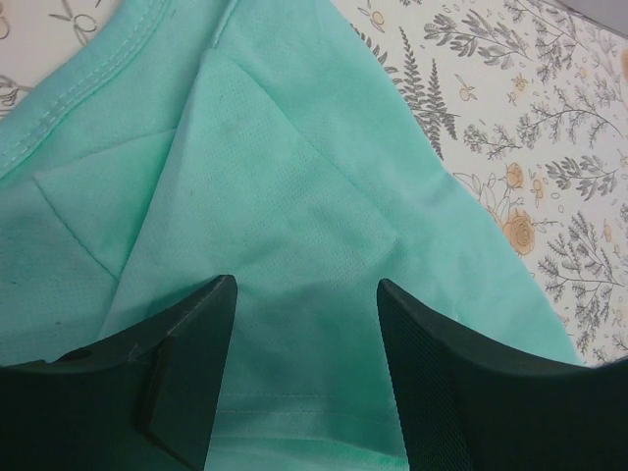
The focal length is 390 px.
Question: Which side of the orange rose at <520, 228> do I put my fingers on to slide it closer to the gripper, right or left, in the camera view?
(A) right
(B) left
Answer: A

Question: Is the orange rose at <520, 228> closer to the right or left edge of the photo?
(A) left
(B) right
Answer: B

